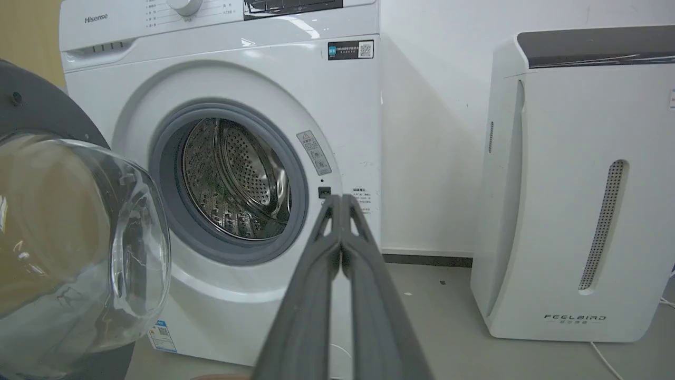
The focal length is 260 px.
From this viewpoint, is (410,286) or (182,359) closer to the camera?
(182,359)

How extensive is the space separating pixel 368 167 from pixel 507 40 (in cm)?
44.4

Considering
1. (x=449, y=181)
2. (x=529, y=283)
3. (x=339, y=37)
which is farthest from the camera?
(x=449, y=181)

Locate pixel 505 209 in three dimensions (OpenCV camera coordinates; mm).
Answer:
(393, 51, 597)

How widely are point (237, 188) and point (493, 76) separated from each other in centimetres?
84.8

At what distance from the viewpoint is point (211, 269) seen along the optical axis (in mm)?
573

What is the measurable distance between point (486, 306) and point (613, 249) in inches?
12.59

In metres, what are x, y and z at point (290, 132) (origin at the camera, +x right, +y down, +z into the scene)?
(-0.079, -0.093, 0.444)

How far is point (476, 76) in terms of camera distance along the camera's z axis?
0.799 metres

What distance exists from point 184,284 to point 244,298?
0.475ft

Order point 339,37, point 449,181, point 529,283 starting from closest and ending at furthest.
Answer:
point 339,37 → point 529,283 → point 449,181

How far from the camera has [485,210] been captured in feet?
2.342

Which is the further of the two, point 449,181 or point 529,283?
point 449,181

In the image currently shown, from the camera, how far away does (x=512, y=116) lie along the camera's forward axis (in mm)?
539

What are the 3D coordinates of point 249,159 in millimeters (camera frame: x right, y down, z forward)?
(-300, -95, 889)

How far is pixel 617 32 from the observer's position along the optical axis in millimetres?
456

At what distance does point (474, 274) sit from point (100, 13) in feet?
3.625

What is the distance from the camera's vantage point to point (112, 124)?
1.602 feet

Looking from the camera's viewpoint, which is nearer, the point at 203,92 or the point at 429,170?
the point at 203,92

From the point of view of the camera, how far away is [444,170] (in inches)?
35.39

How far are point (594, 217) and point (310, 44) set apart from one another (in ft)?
2.144

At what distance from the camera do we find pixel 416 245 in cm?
100.2

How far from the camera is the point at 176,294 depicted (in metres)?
0.592
